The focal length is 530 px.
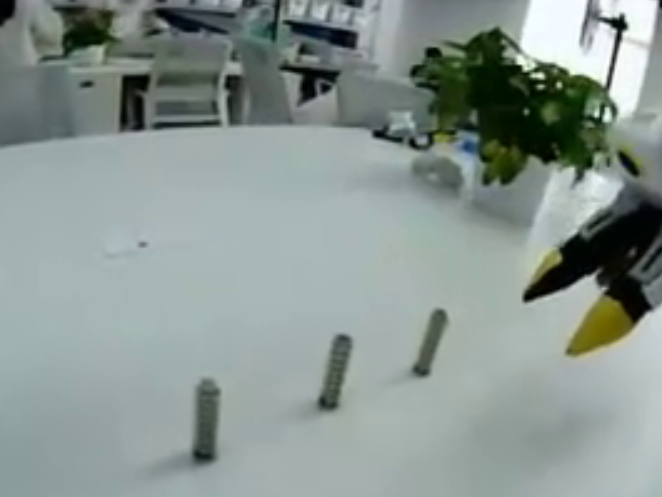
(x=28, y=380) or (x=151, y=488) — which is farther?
(x=28, y=380)

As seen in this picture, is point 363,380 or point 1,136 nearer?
point 363,380

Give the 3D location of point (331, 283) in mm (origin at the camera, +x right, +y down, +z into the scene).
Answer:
(0, 37, 559)

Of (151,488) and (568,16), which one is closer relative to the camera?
(151,488)

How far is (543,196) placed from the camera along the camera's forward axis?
3.041 feet

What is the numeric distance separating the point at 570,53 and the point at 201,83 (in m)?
4.36

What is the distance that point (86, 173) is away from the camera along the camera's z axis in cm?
80.8

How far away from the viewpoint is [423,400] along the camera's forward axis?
396mm

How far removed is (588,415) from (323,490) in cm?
26.6

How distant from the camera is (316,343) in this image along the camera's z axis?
44.6 centimetres

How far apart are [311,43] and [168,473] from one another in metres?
5.74

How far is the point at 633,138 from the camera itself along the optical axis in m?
0.32

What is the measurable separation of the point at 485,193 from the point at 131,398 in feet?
2.52

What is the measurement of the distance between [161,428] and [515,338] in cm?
36.9

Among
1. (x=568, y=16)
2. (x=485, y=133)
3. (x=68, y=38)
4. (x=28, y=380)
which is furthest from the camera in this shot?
(x=568, y=16)

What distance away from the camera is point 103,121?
8.970 ft

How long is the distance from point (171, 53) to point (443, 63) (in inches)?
94.26

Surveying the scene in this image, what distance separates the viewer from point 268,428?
338 mm

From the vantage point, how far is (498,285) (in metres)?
0.65

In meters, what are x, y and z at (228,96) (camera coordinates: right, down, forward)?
(-0.636, -0.990, 3.243)

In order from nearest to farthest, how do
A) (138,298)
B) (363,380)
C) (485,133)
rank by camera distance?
1. (363,380)
2. (138,298)
3. (485,133)

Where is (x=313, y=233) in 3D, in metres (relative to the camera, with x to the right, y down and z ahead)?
(-0.023, -0.020, 0.688)

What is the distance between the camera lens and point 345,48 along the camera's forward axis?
19.226 feet
